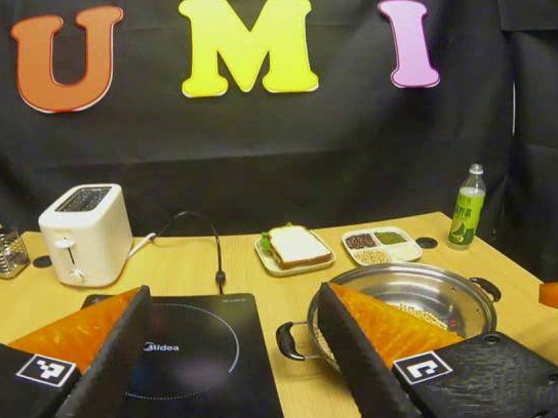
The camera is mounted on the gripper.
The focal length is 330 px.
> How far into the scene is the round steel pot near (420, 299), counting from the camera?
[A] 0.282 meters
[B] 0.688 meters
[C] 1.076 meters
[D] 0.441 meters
[D] 0.441 meters
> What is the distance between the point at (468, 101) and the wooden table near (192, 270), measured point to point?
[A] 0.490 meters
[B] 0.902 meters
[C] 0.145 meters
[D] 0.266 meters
[B] 0.902 meters
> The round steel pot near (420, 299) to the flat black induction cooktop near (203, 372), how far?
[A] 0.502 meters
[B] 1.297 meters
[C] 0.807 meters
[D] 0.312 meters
[D] 0.312 meters
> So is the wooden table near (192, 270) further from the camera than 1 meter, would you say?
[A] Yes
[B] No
[B] No
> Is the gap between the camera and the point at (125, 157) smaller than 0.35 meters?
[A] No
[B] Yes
[A] No
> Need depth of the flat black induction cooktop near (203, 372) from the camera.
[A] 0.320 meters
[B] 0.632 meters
[A] 0.320 meters
